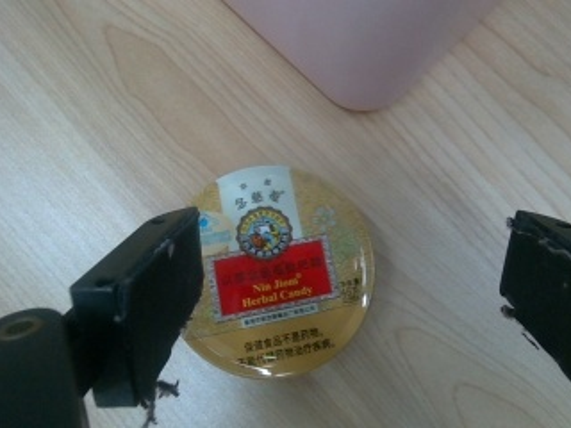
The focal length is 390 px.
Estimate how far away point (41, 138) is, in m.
0.154
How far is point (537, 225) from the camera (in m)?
0.084
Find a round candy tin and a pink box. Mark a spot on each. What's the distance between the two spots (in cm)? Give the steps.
Round candy tin: at (286, 245), depth ≈ 12.8 cm
Pink box: at (363, 45), depth ≈ 11.9 cm
Difference across the image ≈ 6.7 cm
Depth difference = 12.8 − 11.9 = 0.9 cm
Distance = √(difference across the image² + depth difference²) = √(6.7² + 0.9²) = 6.8 cm
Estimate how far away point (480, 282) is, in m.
0.154
